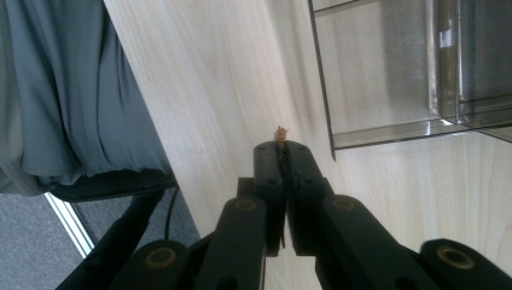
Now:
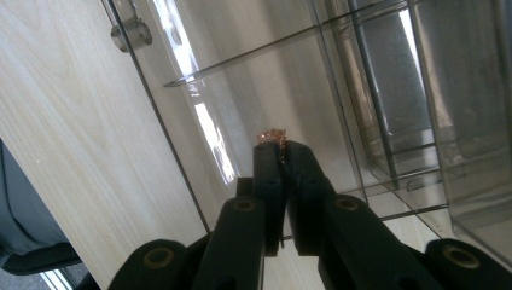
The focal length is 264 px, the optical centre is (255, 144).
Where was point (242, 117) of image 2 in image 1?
[339, 59]
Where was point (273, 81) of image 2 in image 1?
[373, 30]
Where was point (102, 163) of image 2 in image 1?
[208, 86]
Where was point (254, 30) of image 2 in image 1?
out of view
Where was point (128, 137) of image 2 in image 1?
[237, 65]
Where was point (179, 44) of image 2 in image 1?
out of view
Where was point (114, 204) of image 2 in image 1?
[211, 124]
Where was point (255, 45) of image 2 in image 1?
out of view
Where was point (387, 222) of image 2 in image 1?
[442, 165]
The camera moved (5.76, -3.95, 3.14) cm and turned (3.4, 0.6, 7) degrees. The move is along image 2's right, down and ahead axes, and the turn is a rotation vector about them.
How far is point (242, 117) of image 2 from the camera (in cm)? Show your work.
Same point in image 1: (339, 59)
Lens distortion: small
Corrected for the turn = (339, 59) rotated by (-3.4, -0.6, -7) degrees = (325, 67)
Shift in x = 325 - 242 = 83 px
Pixels from centre = 325 - 255 = 70 px
Depth = (focal length · move right - pixels from centre · move ahead) / shift = (264 · 5.76 - 70 · 3.14) / 83 = (1520.64 - 219.8) / 83 = 1300.84 / 83 = 15.7 cm
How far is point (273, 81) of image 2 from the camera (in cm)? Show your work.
Same point in image 1: (373, 30)
Lens distortion: small
Corrected for the turn = (373, 30) rotated by (-3.4, -0.6, -7) degrees = (353, 36)
Shift in x = 353 - 273 = 80 px
Pixels from centre = 353 - 255 = 98 px
Depth = (focal length · move right - pixels from centre · move ahead) / shift = (264 · 5.76 - 98 · 3.14) / 80 = (1520.64 - 307.72) / 80 = 1212.92 / 80 = 15.2 cm
